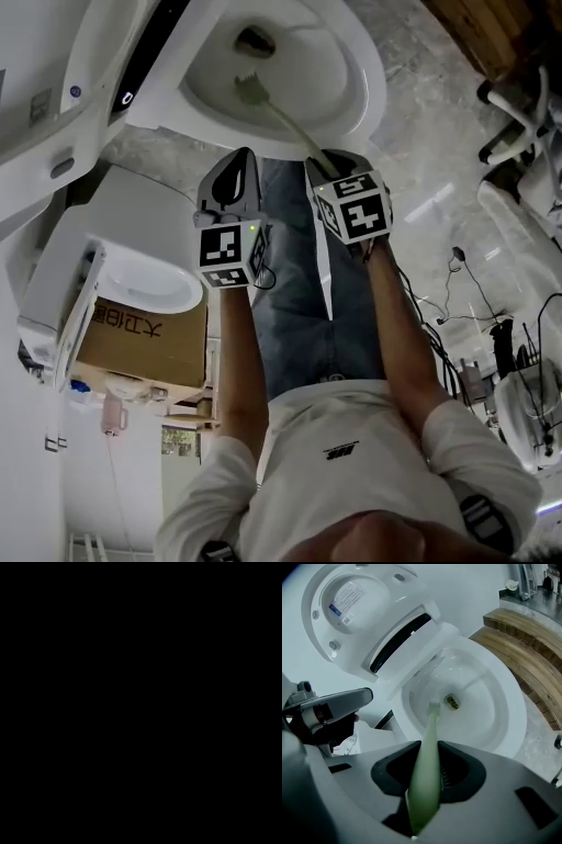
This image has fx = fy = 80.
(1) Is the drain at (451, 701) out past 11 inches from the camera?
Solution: Yes
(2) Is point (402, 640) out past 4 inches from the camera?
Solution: Yes
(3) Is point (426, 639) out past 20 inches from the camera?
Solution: No
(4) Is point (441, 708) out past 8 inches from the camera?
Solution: Yes
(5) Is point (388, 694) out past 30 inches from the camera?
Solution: No
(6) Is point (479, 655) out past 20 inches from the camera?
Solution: No
